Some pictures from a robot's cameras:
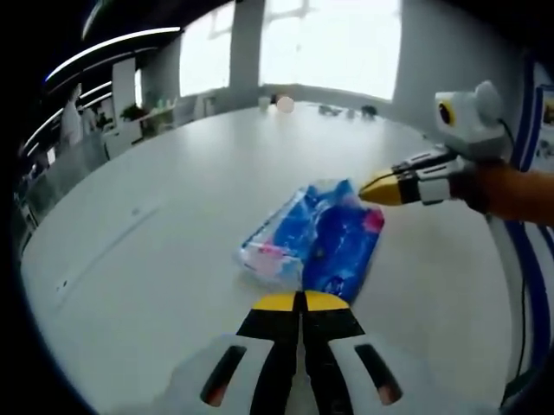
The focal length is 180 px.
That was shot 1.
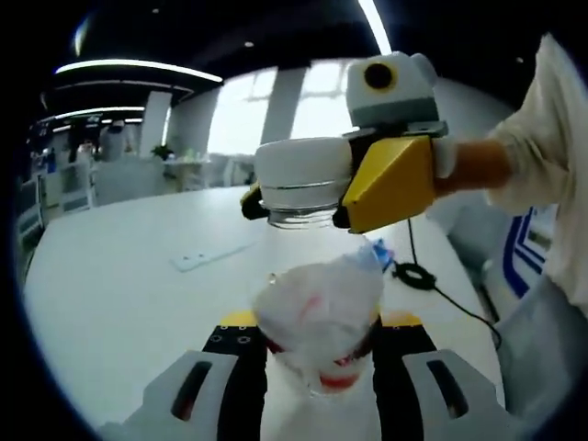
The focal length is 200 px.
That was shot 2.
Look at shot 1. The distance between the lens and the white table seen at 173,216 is 22.2 cm.
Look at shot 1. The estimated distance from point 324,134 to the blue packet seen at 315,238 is 49.9 cm.
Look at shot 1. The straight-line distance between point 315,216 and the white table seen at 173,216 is 20.0 cm.
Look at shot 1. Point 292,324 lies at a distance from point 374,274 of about 12.9 cm.
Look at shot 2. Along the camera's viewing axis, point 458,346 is 20.8 cm out.
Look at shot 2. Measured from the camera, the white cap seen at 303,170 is 6.4 cm away.
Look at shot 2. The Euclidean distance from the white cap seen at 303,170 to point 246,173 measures 300.4 cm.
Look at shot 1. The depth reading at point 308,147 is 44.7 cm.
